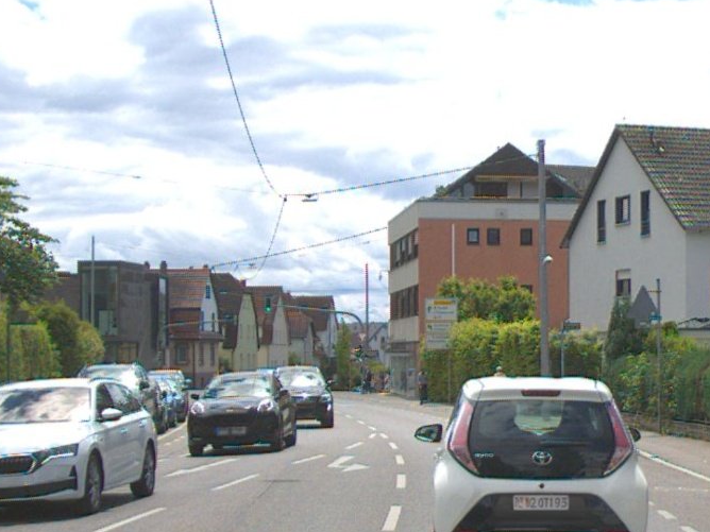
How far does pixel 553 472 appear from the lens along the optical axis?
11980 millimetres

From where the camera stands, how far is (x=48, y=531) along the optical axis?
57.0ft

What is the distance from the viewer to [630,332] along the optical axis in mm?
48965

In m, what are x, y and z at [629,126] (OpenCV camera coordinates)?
(11.13, -5.39, 69.20)

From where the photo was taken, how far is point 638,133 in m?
69.1

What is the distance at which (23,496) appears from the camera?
19074mm

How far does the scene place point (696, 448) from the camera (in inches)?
1281

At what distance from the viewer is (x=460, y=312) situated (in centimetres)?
7849

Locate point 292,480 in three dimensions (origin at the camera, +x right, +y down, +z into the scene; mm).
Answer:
(-847, 2845, 24018)

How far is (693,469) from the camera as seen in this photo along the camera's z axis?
27068 millimetres

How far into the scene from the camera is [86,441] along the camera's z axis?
1939cm

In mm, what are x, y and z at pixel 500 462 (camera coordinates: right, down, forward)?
(1012, 1314, 11965)
